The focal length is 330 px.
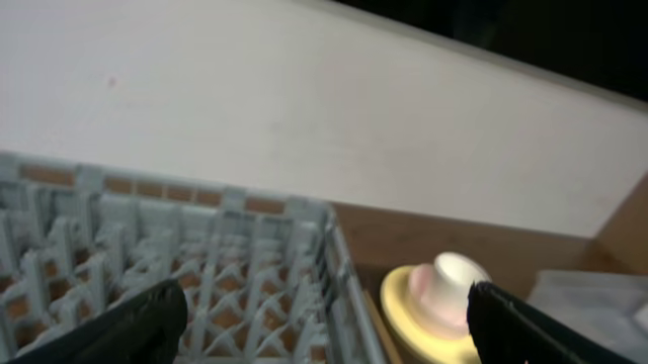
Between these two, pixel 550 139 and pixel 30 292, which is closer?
pixel 30 292

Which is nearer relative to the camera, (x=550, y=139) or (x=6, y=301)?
(x=6, y=301)

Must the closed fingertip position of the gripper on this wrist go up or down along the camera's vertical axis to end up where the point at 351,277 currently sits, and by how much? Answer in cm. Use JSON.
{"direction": "down", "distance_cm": 7.8}

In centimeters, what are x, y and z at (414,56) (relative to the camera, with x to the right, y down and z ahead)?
(16.3, -23.5, 60.7)

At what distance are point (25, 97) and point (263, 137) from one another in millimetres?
377

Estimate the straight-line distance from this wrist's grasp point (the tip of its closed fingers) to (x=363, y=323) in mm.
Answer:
267

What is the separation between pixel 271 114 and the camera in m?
0.607

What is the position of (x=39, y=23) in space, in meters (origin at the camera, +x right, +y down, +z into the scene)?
(-0.419, -0.233, 0.476)

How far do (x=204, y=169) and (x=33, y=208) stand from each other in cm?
25.9

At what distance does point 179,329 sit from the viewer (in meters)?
0.094

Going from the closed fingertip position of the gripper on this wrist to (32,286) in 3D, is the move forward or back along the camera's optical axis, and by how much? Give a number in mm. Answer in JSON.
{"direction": "forward", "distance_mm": 222}

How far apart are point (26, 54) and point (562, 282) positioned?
93.3 centimetres

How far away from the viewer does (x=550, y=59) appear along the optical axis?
646mm

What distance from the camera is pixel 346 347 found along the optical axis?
352 millimetres

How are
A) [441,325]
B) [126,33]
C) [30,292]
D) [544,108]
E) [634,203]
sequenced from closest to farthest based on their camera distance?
1. [30,292]
2. [441,325]
3. [126,33]
4. [544,108]
5. [634,203]

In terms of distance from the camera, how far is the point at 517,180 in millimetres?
811

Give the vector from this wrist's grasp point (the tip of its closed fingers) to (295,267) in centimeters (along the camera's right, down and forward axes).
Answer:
(-4.7, 9.4, 40.3)

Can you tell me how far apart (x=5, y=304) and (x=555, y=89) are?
0.964 metres

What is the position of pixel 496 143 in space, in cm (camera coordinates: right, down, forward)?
(38.5, -9.0, 74.2)

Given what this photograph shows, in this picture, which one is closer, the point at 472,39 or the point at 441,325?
the point at 441,325

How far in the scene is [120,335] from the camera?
0.068 meters

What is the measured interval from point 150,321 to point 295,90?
55.5cm

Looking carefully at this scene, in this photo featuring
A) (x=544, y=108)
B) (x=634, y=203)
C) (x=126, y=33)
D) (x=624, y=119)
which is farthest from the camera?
(x=634, y=203)

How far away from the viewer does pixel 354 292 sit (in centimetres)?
37.0

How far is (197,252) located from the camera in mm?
474

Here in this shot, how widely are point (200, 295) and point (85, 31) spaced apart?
17.00 inches

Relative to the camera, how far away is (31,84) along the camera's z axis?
1.673 feet
